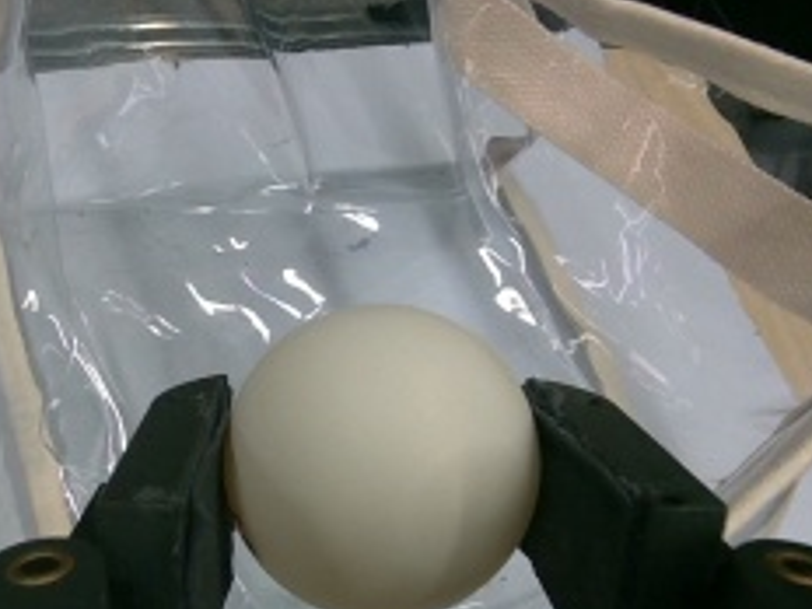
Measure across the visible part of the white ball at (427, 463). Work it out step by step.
True size ≈ 3.6 cm
Edge pixels: (229, 463), (537, 463)
Size in pixels = 537 - 229 = 308 px
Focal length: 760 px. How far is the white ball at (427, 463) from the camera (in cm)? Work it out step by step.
Distance from the camera = focal length * true size / size in pixels = 760 * 3.6 / 308 = 8.9 cm
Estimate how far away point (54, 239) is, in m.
0.303
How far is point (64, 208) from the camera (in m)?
0.310
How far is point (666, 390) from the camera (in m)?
0.346
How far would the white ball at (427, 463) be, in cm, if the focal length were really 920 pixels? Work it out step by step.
Distance from the camera = focal length * true size / size in pixels = 920 * 3.6 / 308 = 10.8 cm
